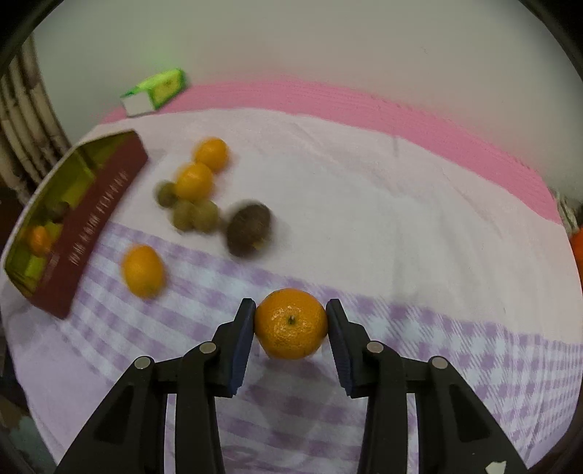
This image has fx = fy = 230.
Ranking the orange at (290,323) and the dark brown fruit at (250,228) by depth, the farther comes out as the dark brown fruit.
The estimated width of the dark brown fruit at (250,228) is 0.040 m.
